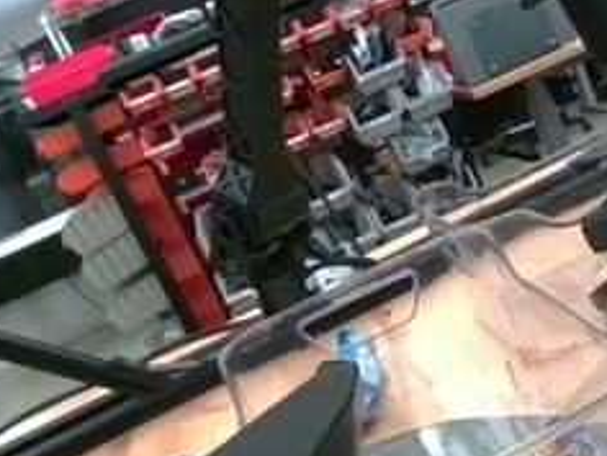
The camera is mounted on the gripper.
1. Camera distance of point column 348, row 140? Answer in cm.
About 240.3cm.
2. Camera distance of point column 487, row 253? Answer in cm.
About 71.8cm.
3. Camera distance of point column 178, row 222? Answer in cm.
About 267.5cm.
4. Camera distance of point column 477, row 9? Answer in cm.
About 229.6cm.
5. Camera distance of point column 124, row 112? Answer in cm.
About 249.9cm.
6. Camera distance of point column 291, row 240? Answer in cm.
About 76.5cm.
